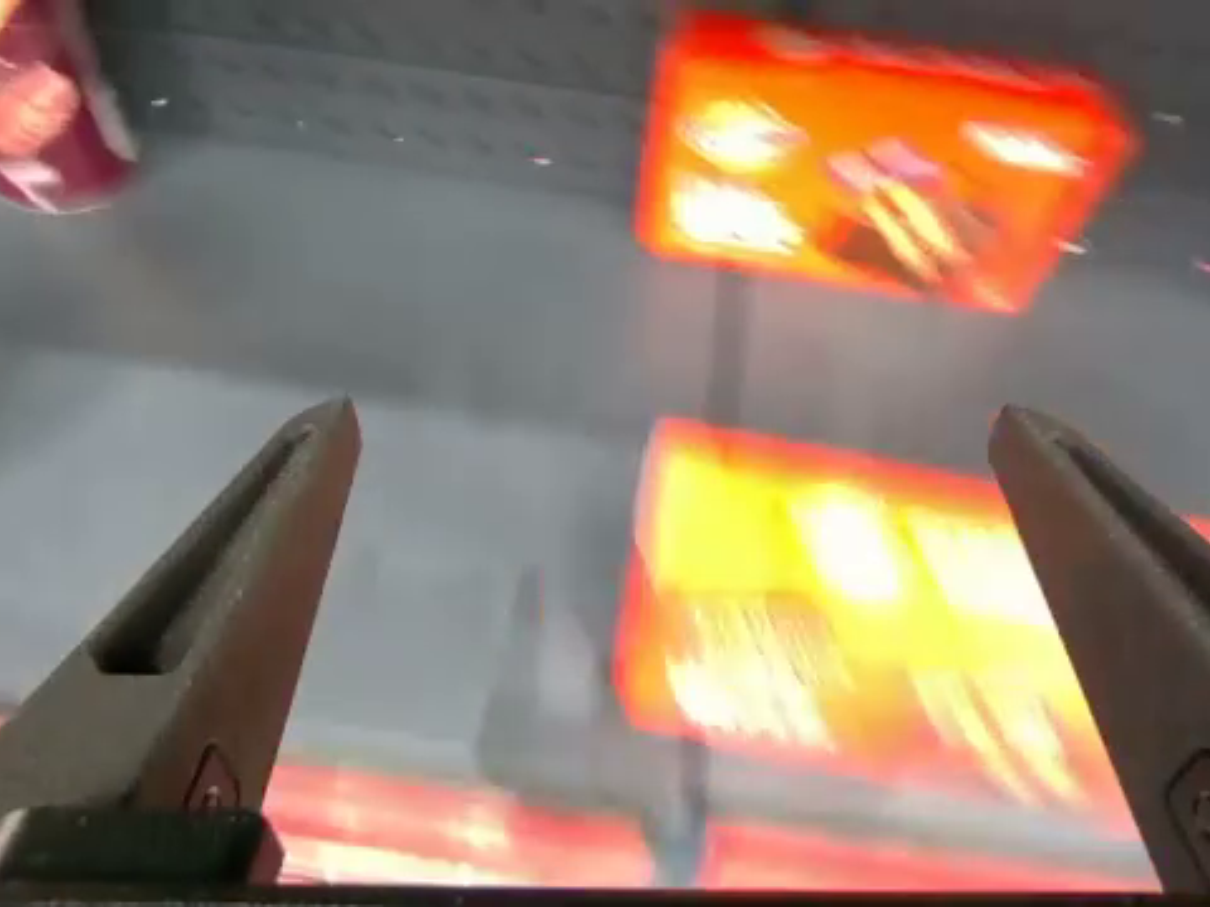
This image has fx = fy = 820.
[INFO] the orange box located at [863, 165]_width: 4.3 inches
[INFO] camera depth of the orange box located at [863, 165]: 14.8 inches
